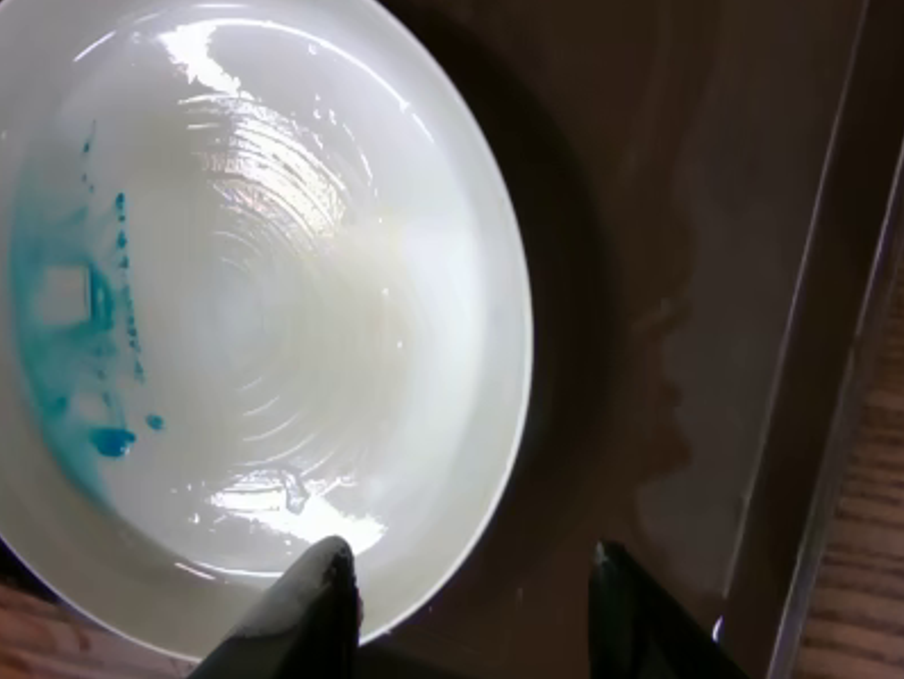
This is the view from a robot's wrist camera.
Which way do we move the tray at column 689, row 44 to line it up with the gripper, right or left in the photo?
Left

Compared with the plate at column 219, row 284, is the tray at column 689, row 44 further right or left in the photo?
Right

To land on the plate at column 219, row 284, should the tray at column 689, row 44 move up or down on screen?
Down

